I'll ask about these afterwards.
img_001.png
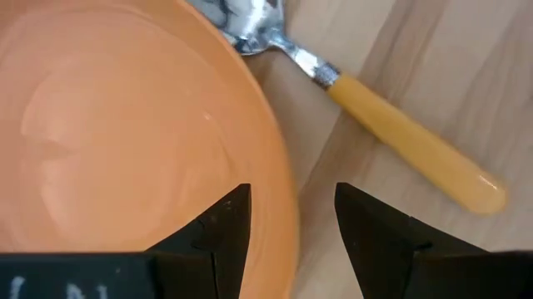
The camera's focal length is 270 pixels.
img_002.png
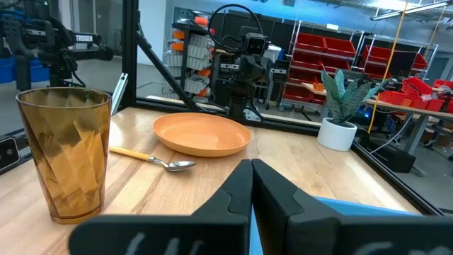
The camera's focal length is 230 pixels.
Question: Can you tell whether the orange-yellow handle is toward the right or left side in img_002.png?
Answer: left

